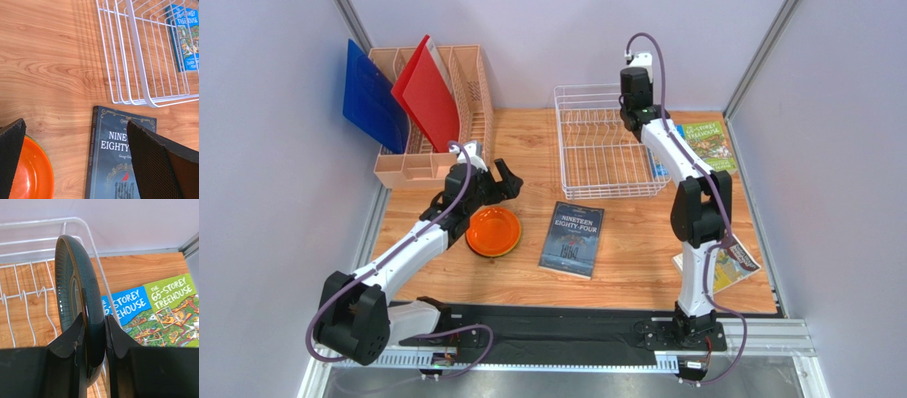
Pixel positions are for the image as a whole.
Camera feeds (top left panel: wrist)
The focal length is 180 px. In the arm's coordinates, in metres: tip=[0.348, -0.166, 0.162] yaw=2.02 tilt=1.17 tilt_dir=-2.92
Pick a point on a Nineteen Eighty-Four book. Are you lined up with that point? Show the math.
Nineteen Eighty-Four book: pixel (117, 165)
Where the gripper would land, going straight down: (29, 133)
Offset right in the picture ~ 0.161 m
Offset up in the picture ~ -0.054 m
Picture right, in the arm's axes = (cos(yaw), sin(yaw)) = (cos(2.02), sin(2.02)) = (-0.434, 0.901)
Picture up, in the arm's axes = (-sin(yaw), cos(yaw)) = (-0.901, -0.434)
Move = offset right * picture right + offset up * picture up = 0.161 * (-0.434, 0.901) + (-0.054) * (-0.901, -0.434) = (-0.021, 0.168) m
Goal = tip + move = (0.348, -0.166) + (-0.021, 0.168) = (0.327, 0.002) m
Length of the move = sqrt((-0.021)**2 + 0.168**2) = 0.169 m
Lined up (within 0.02 m)? 0.169 >= 0.02, so no
